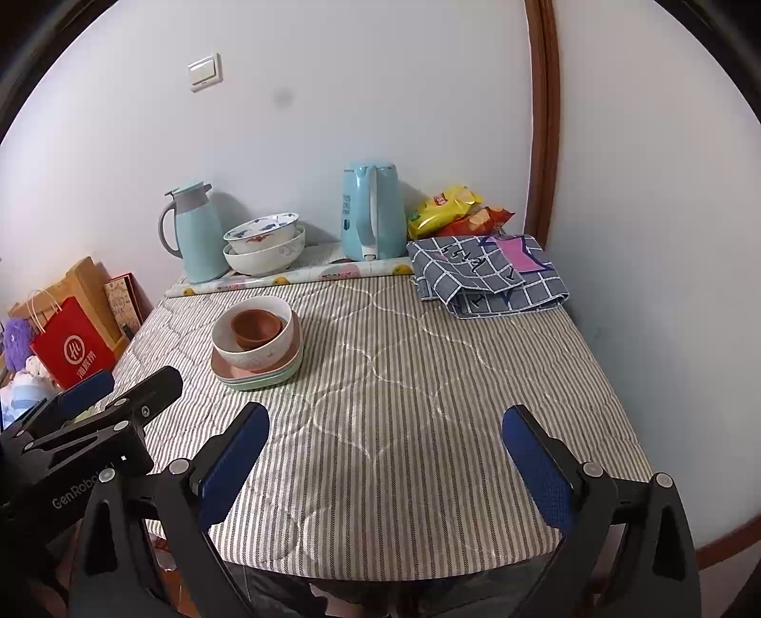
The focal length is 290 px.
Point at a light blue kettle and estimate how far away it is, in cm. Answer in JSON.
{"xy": [374, 224], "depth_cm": 54.5}
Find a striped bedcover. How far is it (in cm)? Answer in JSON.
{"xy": [384, 473], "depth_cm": 28.5}
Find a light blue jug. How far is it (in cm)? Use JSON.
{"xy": [202, 243], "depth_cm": 57.0}
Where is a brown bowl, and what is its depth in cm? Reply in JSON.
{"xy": [255, 327], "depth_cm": 40.0}
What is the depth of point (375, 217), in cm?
54.2
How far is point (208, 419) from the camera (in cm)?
33.5
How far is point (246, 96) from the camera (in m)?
0.474
